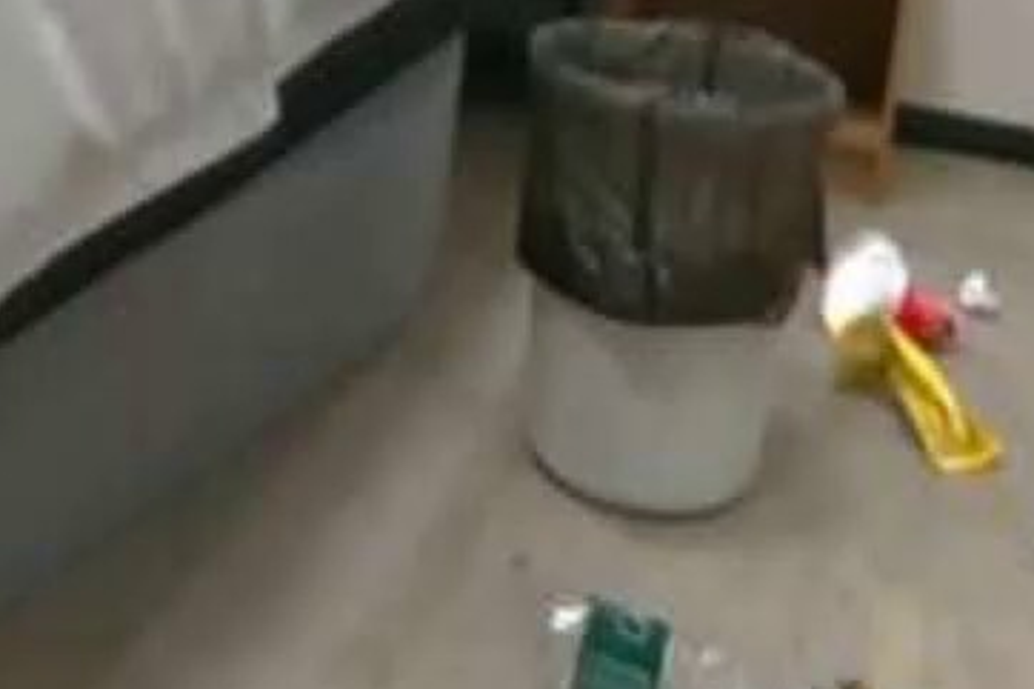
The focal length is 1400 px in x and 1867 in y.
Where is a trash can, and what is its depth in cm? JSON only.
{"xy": [681, 130], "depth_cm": 99.6}
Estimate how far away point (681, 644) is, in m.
0.858
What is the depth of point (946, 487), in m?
1.196
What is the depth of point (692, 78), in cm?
120.3
